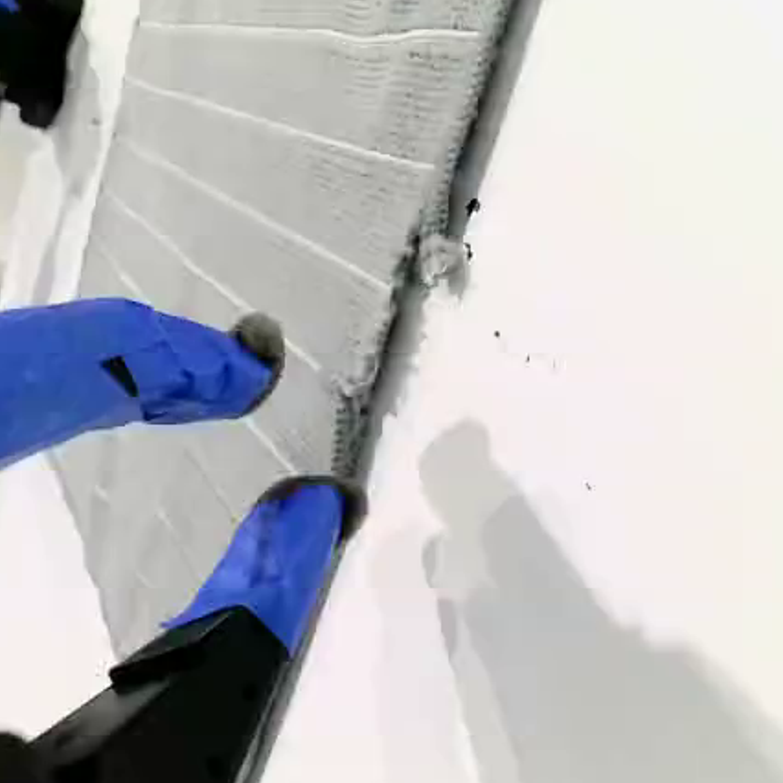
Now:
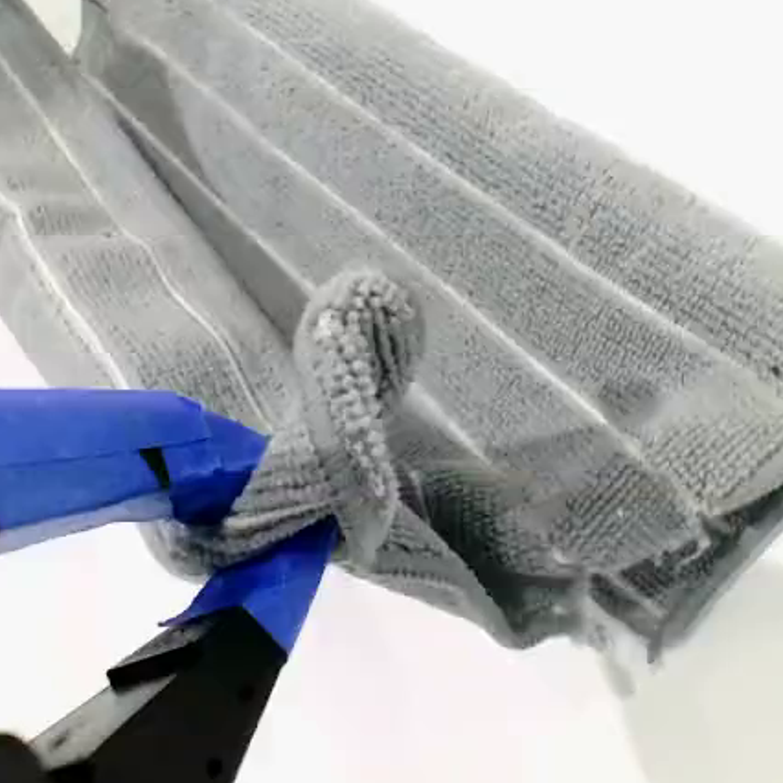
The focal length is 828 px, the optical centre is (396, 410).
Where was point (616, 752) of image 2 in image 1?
out of view
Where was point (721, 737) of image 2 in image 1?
out of view
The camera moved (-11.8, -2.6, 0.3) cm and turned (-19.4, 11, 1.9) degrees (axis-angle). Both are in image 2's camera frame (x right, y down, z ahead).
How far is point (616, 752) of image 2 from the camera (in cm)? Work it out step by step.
Match in image 1: out of view, so can't triangulate
Estimated depth ≈ 20.2 cm
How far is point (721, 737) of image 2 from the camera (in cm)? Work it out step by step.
Match in image 1: out of view, so can't triangulate
Estimated depth ≈ 18.3 cm
